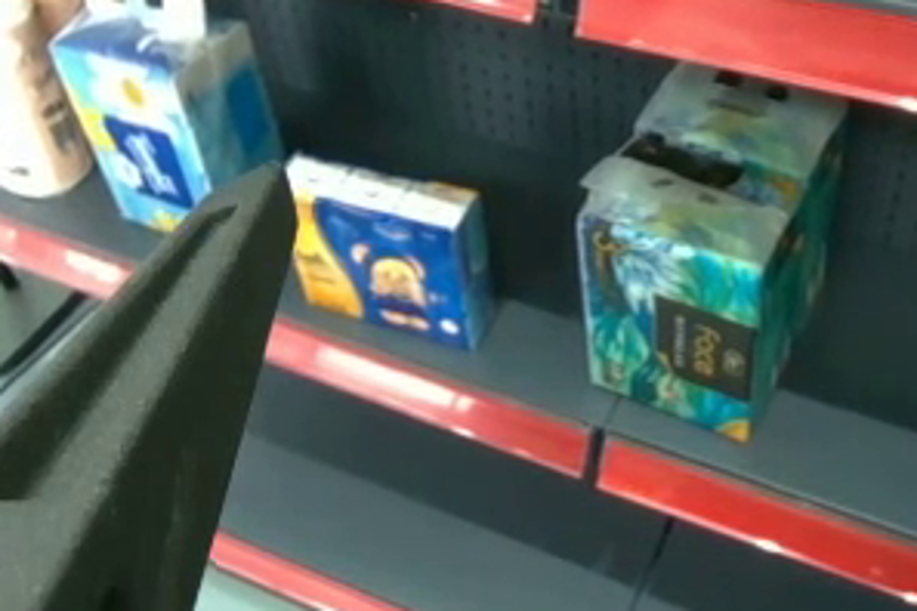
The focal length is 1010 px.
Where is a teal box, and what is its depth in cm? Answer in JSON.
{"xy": [168, 97], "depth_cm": 73.8}
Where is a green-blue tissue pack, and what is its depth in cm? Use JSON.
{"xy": [705, 220], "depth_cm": 62.4}
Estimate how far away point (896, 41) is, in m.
0.434
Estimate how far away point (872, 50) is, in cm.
43.8
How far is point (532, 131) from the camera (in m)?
0.912
